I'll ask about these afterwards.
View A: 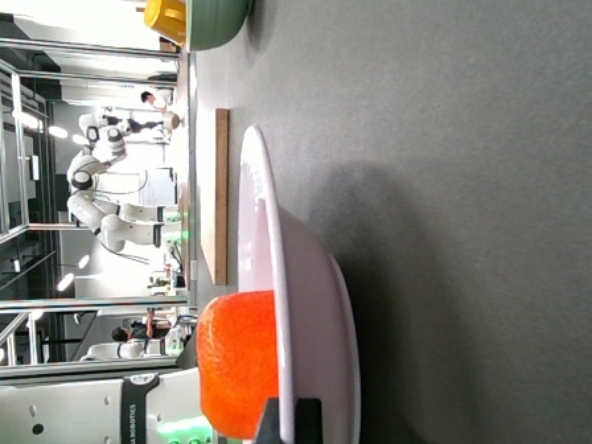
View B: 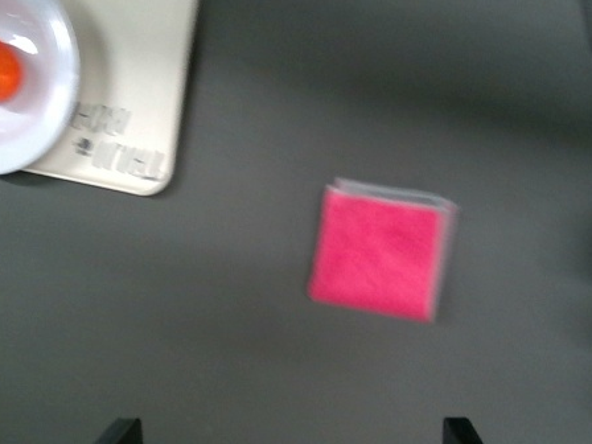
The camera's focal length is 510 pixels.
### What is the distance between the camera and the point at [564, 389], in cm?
47.5 centimetres

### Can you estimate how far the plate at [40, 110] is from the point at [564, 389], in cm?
61.8 centimetres

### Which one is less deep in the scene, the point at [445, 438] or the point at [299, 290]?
the point at [445, 438]

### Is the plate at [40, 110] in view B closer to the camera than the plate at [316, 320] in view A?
no

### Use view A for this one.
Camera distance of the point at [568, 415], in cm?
9.5 centimetres

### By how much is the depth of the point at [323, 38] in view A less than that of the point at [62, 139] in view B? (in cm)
30.9 centimetres

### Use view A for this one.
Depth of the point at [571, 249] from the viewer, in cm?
9.6 centimetres

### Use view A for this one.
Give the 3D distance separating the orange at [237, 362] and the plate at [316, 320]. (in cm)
5.2 centimetres

